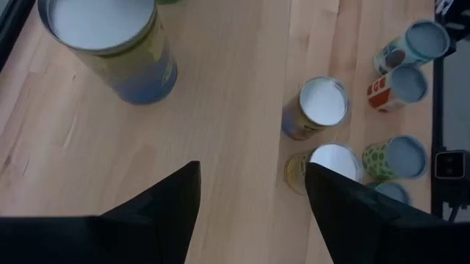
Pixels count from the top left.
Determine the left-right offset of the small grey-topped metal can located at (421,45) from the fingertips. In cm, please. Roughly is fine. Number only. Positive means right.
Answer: 27
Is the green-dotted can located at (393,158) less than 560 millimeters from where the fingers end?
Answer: yes
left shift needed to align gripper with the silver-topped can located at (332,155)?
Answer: no
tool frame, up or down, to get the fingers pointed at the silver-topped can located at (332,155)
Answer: down
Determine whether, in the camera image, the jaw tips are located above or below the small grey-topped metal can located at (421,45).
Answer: below
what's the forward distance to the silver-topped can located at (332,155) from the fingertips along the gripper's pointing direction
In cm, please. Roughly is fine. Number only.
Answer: 17
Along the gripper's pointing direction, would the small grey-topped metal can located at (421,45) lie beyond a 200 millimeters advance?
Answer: yes
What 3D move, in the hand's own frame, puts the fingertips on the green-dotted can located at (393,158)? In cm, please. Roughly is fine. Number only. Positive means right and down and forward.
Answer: [22, 9, 21]
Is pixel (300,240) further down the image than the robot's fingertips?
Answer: yes
